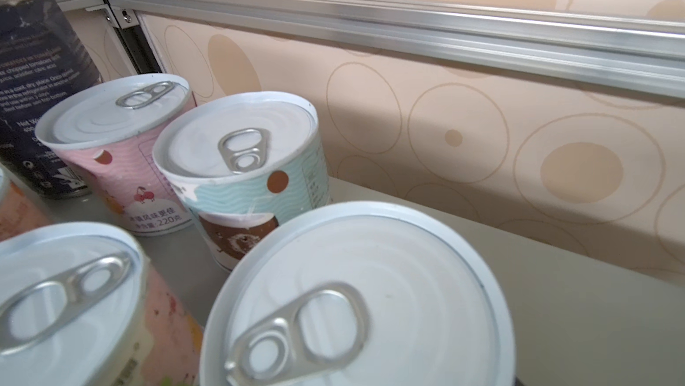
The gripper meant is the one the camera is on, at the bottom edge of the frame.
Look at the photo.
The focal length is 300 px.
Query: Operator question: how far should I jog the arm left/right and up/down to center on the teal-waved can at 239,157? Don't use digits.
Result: two inches left, two inches up
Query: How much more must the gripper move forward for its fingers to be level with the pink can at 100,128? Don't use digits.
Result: four inches
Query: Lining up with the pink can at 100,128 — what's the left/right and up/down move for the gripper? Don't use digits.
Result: five inches left, two inches up
